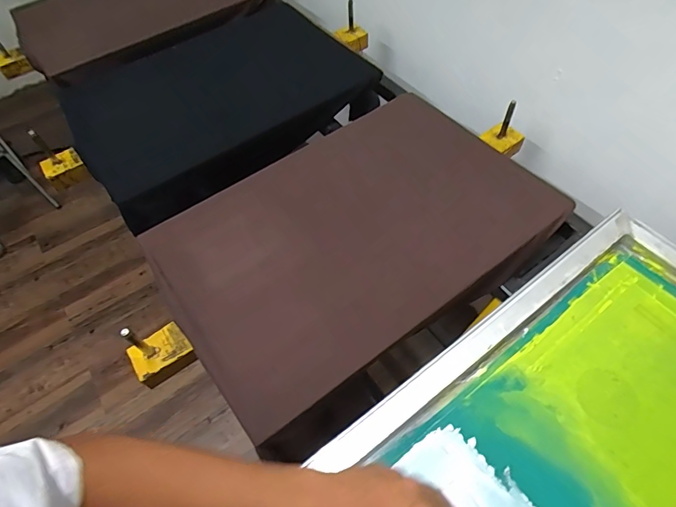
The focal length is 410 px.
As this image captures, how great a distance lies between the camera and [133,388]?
4.637 ft

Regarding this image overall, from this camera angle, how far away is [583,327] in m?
0.557

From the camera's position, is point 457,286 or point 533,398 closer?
point 533,398

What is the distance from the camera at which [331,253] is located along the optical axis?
2.166 feet

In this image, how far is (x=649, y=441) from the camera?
480mm

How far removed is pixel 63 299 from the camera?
64.16 inches

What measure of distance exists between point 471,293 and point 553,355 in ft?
0.474

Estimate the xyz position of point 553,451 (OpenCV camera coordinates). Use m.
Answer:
(0.253, 0.233, 0.481)

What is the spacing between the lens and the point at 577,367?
52.8cm

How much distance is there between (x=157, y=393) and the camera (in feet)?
4.571

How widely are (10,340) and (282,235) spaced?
1.451 m

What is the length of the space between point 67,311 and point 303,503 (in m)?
1.580

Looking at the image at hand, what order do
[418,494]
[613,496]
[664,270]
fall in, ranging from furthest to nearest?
[664,270] → [613,496] → [418,494]

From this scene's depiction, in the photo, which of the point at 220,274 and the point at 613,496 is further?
the point at 220,274

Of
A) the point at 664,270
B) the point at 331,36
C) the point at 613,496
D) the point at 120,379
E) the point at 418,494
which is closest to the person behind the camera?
the point at 418,494

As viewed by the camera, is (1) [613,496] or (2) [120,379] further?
(2) [120,379]

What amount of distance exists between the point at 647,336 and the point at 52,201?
2.148 metres

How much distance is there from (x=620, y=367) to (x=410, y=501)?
1.187 feet

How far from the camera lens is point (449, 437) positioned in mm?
488

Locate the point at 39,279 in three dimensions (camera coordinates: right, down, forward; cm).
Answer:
(-120.0, 10.3, 167.2)

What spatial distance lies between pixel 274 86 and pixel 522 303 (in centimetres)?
88.7

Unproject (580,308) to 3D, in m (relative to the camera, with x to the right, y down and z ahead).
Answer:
(0.340, 0.077, 0.573)

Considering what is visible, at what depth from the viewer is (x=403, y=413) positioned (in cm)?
48.5
